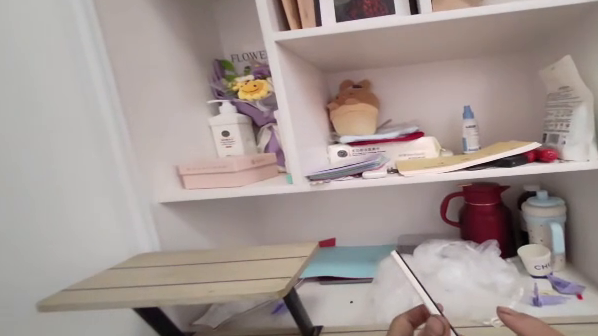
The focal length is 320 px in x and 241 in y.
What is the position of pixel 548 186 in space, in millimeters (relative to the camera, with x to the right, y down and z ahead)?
(636, 70, 692)

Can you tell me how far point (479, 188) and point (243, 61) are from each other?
2.609 feet

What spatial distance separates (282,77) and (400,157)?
350 mm

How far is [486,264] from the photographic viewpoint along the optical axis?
2.014ft

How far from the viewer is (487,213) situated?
72.1 centimetres

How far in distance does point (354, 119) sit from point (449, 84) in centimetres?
31.7

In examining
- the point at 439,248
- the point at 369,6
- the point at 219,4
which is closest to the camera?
the point at 369,6

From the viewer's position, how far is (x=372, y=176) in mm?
577

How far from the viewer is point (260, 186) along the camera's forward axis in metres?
0.667

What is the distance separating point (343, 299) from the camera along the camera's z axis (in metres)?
0.734

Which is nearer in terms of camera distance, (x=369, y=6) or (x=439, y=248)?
(x=369, y=6)

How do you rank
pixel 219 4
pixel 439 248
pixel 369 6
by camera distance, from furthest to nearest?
pixel 219 4, pixel 439 248, pixel 369 6

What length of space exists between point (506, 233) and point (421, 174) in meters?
0.409

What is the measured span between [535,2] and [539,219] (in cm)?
58.2

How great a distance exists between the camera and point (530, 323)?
17.2 centimetres

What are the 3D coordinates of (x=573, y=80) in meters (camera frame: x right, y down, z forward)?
(0.453, -0.194, 0.421)

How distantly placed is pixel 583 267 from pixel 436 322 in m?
0.695

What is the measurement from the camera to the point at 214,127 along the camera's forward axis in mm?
876

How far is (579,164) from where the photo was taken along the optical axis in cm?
44.3

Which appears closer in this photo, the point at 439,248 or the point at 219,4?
the point at 439,248

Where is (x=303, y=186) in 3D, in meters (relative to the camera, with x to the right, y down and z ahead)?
(0.011, 0.044, 0.603)

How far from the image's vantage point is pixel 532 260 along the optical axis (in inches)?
24.43
